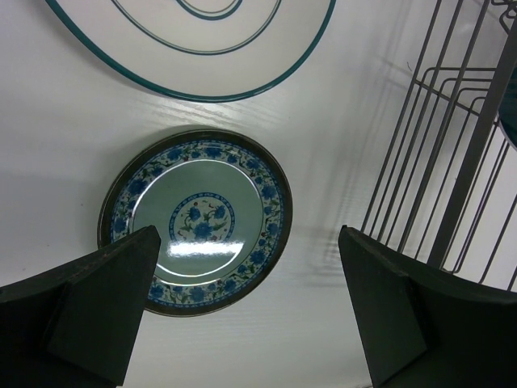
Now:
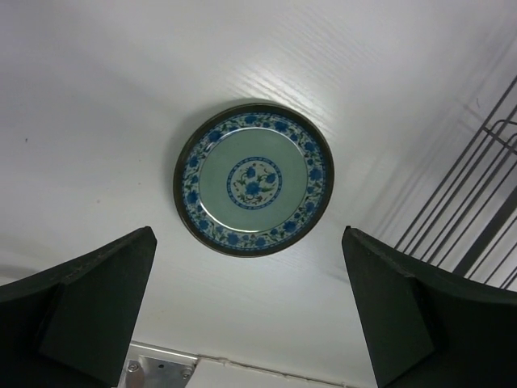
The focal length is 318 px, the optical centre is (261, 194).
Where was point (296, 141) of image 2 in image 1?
[236, 163]
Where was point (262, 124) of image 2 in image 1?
[190, 156]
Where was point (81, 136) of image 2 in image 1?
out of view
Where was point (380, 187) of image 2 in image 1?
[340, 181]
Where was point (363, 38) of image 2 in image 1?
[276, 26]
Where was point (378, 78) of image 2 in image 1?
[305, 67]
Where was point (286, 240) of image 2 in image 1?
[258, 274]
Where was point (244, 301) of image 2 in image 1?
[231, 352]
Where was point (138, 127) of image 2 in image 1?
[30, 206]
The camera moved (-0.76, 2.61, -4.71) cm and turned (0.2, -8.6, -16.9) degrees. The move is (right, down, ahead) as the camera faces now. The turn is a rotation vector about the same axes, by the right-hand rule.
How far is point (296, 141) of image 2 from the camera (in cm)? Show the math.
Same point in image 1: (236, 163)
Lens distortion: small
Without the rotation = (236, 163) rotated by (-0.2, 8.6, 16.9) degrees = (293, 165)
Shift in y = 165 - 141 = 24 px
Pixels from centre = 165 - 194 = -29 px
Depth = (focal length * move down - pixels from centre * move ahead) / shift = (318 * 2.61 - (-29) * (-4.71)) / 24 = (829.98 - 136.59) / 24 = 693.39 / 24 = 28.9 cm
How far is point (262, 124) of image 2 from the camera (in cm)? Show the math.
Same point in image 1: (190, 156)
Lens distortion: small
Without the rotation = (190, 156) rotated by (-0.2, 8.6, 16.9) degrees = (252, 146)
Shift in y = 146 - 124 = 22 px
Pixels from centre = 146 - 194 = -48 px
Depth = (focal length * move down - pixels from centre * move ahead) / shift = (318 * 2.61 - (-48) * (-4.71)) / 22 = (829.98 - 226.08) / 22 = 603.9 / 22 = 27.4 cm
